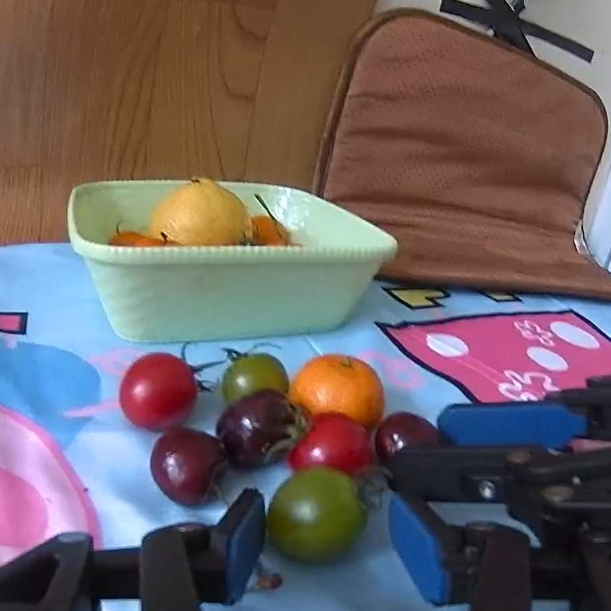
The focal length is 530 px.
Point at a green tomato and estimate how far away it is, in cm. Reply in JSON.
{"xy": [314, 515], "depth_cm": 14.4}
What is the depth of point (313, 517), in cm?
14.4
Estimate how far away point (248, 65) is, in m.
0.381
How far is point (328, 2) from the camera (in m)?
0.362
